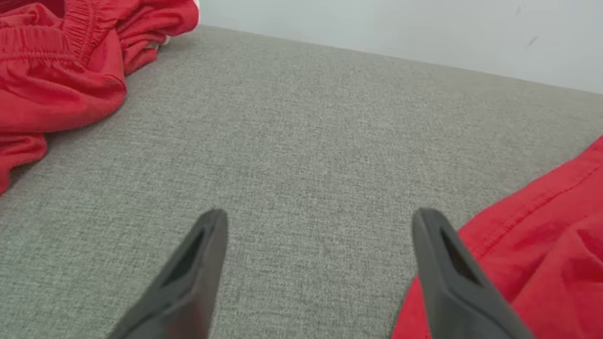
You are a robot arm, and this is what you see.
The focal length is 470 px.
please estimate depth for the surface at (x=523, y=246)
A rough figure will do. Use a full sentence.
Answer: The surface at (x=523, y=246) sits 215 millimeters from the camera.
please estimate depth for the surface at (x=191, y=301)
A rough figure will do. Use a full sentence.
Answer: The surface at (x=191, y=301) sits 82 millimeters from the camera.
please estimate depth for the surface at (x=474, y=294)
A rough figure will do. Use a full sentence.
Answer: The surface at (x=474, y=294) sits 76 millimeters from the camera.
